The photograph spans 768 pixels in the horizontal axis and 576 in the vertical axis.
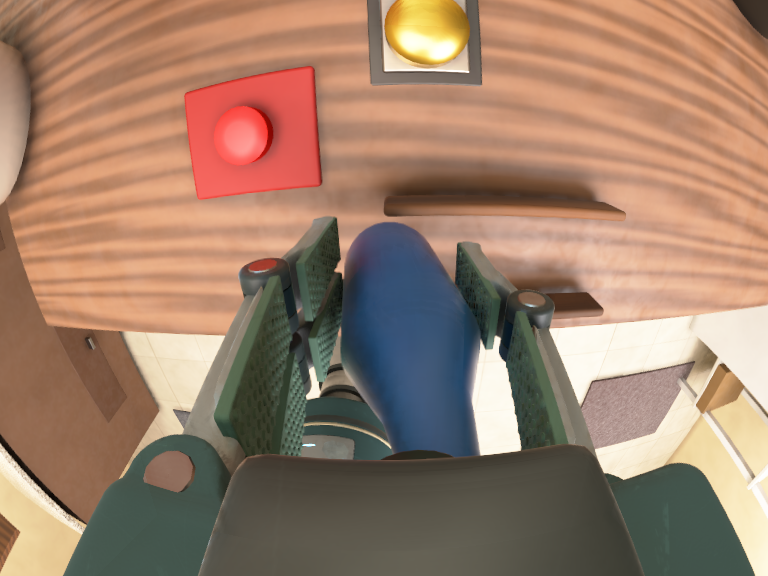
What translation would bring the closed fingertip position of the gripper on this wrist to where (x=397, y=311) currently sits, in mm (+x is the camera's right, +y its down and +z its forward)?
(-3, 13, -49)

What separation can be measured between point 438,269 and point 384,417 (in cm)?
8.0

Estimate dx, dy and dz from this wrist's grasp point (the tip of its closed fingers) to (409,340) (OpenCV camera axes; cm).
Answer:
(0.1, 2.3, -5.7)

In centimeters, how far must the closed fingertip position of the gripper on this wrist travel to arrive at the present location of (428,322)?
5.6

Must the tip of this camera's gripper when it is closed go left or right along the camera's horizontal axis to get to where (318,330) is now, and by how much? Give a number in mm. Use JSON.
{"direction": "left", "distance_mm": 37}

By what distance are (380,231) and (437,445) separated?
0.476 feet

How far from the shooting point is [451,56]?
0.706 feet

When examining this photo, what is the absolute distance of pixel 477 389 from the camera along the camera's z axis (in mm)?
1436

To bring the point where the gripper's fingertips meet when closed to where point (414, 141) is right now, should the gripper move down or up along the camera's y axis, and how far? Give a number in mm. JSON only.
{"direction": "up", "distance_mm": 122}

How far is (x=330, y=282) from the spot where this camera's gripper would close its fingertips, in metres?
0.04

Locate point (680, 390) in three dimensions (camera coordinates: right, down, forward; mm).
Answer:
(1895, 655, 1479)

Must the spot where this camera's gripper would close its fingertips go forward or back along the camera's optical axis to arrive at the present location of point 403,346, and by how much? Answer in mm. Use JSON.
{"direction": "back", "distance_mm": 58}

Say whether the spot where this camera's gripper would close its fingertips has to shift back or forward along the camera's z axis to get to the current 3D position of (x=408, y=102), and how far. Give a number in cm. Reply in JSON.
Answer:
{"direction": "forward", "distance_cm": 7.8}

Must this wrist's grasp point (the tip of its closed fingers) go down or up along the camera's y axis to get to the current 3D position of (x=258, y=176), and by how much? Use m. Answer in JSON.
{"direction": "up", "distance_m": 0.097}

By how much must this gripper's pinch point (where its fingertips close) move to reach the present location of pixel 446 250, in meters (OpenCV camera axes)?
(0.051, -0.032, 0.139)

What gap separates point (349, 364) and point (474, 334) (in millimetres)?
53

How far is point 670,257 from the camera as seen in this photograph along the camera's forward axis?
12.08 inches

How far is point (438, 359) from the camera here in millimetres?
113

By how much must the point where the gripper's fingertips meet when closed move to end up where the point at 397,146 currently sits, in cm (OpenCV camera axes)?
(0.3, -11.8, 9.6)

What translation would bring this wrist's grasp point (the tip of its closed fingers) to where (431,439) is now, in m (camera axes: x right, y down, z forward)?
(0.005, 0.048, -0.086)
